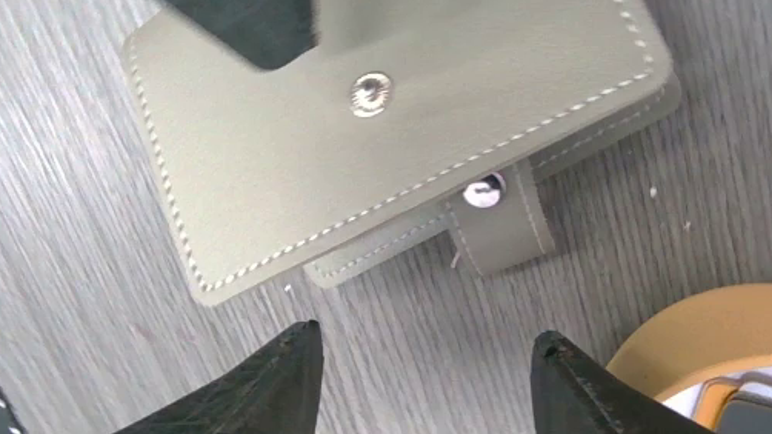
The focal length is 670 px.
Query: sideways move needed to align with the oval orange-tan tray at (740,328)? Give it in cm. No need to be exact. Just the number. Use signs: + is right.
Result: +7
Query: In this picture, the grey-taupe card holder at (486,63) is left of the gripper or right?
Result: right
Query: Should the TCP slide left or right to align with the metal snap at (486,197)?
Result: right
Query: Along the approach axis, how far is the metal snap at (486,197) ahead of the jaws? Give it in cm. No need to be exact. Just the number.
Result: 2
